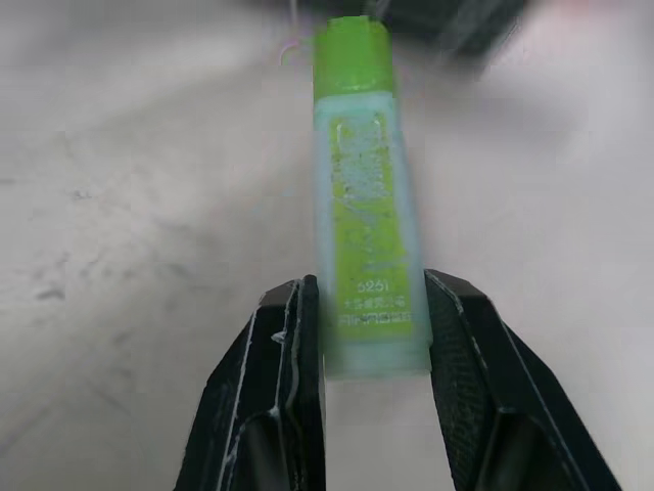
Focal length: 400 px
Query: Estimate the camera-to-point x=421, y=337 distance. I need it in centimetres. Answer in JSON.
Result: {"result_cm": 8.2}
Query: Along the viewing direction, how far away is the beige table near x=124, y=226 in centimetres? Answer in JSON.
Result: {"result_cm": 15.5}
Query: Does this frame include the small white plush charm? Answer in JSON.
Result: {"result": false}
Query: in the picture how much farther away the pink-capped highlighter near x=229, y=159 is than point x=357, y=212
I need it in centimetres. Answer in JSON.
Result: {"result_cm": null}
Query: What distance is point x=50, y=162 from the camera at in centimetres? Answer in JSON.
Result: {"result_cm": 16.3}
